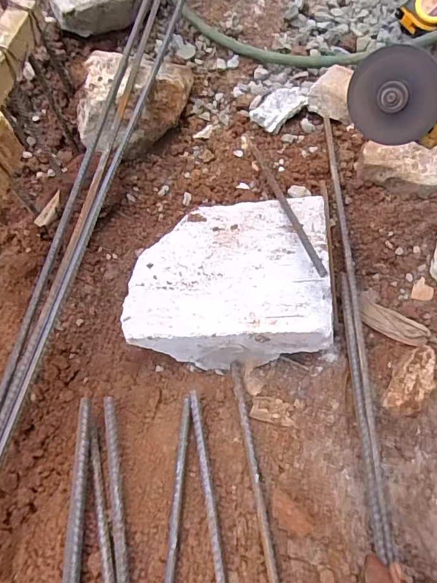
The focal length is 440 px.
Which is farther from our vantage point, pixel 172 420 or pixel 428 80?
pixel 172 420

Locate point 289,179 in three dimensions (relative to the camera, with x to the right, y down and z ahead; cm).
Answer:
(11.1, -17.5, 66.4)

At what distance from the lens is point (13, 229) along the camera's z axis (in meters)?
0.751

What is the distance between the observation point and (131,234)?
696 millimetres

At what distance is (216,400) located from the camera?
53.5cm

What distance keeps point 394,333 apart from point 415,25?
0.535m

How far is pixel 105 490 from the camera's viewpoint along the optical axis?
0.485 meters

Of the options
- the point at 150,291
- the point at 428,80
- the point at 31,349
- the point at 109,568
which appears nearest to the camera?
the point at 428,80

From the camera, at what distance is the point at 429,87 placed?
1.288 feet

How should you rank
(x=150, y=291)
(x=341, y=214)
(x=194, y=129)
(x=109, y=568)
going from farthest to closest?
(x=194, y=129), (x=341, y=214), (x=150, y=291), (x=109, y=568)

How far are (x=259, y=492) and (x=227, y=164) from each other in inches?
18.15

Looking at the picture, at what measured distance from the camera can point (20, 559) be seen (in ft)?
1.584

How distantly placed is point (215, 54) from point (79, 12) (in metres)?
0.235

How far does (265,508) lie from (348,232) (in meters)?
0.365

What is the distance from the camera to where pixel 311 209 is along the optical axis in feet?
1.823

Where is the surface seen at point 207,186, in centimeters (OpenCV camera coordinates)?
(-1.6, -16.7, 68.6)

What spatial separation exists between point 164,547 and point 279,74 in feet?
2.309

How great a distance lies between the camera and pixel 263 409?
51.8 centimetres

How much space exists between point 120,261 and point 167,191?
0.139 metres

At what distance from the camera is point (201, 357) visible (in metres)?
0.541

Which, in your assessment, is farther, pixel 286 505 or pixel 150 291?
pixel 150 291

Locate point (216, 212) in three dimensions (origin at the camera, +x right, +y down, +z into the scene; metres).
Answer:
(-0.001, -0.109, 0.589)
